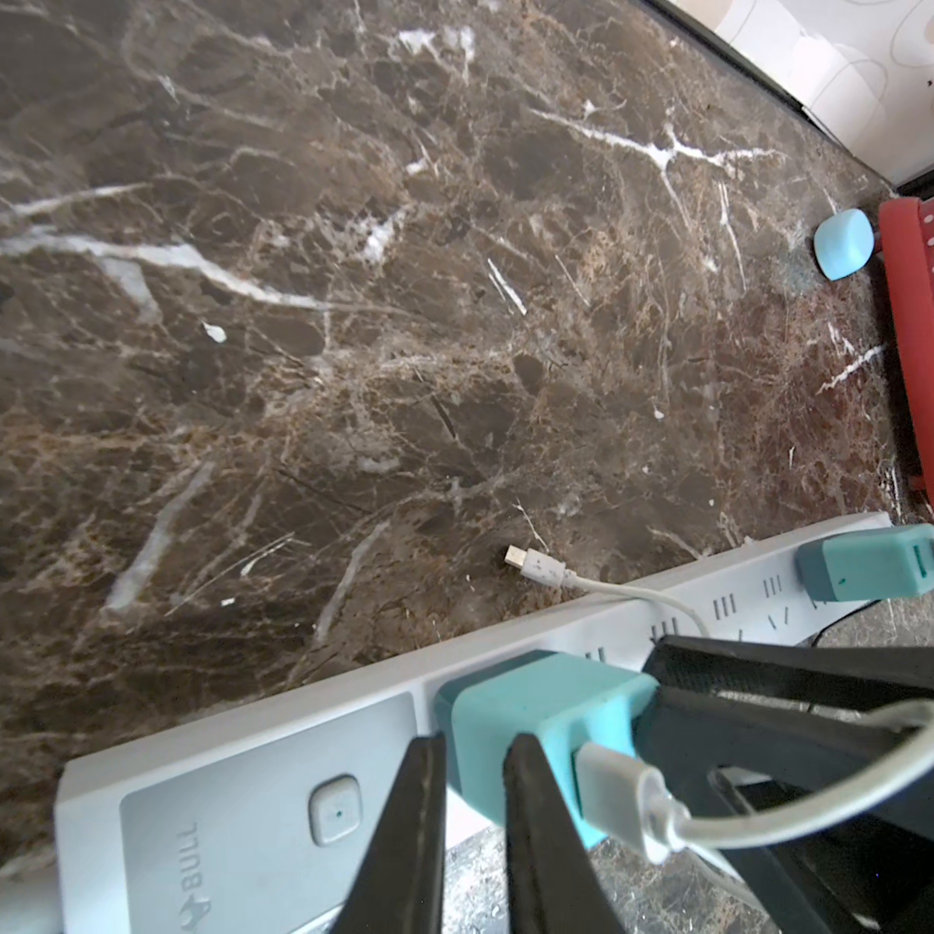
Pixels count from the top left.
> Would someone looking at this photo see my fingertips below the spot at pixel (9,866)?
No.
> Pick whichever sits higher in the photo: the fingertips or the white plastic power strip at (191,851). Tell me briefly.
In the photo, the fingertips appear higher than the white plastic power strip at (191,851).
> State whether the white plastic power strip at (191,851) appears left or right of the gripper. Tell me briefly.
Left, that's it.
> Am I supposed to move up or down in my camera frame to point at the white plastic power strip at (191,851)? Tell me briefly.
Needs to go down.
